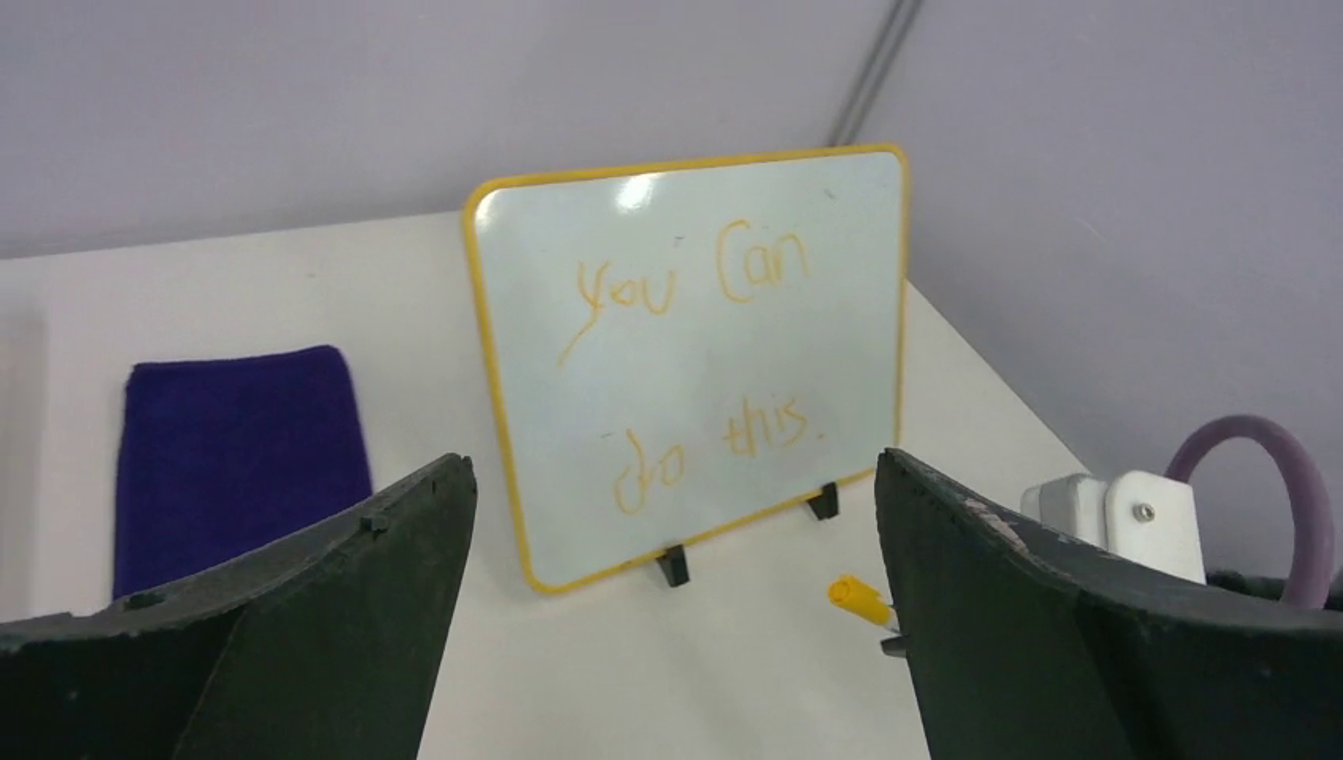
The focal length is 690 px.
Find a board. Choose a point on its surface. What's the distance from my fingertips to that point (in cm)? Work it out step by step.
Where the fingertips would meet: at (673, 468), depth ≈ 14.9 cm
Board: at (688, 284), depth ≈ 46.3 cm
Forward = object depth − fingertip depth = 46.3 − 14.9 = 31.4 cm
Right of the fingertips ≈ 0.6 cm
Down from the fingertips ≈ -8.5 cm
Straight-line distance = √(forward² + right² + down²) = √(31.4² + 0.6² + (-8.5)²) = 32.5 cm
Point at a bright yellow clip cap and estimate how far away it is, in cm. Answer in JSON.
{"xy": [856, 597], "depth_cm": 30.0}
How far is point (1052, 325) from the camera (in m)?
0.807
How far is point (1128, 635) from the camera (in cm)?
6.4
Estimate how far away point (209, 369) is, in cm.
51.5
